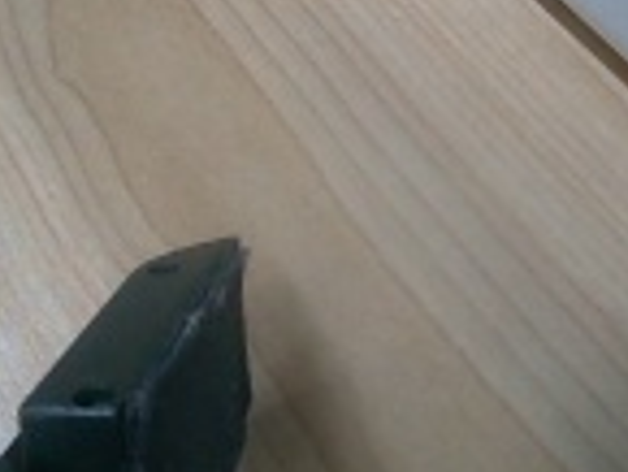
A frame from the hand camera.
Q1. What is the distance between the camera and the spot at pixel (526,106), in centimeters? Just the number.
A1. 12.9

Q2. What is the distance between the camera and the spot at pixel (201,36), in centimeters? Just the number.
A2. 14.1

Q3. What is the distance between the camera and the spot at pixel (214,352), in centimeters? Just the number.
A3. 8.2

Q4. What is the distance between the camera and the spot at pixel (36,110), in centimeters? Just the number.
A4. 13.6

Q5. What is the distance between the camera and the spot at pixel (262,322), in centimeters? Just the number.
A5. 11.5

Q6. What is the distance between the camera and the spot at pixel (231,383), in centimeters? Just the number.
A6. 8.7

